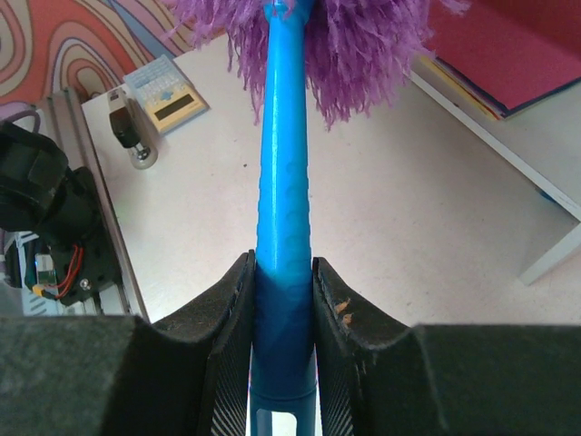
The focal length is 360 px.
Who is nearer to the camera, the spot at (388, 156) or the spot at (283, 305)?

the spot at (283, 305)

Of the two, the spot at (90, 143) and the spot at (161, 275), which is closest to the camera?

the spot at (161, 275)

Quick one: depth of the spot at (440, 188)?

40.3 centimetres

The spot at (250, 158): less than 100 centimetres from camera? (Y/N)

Y

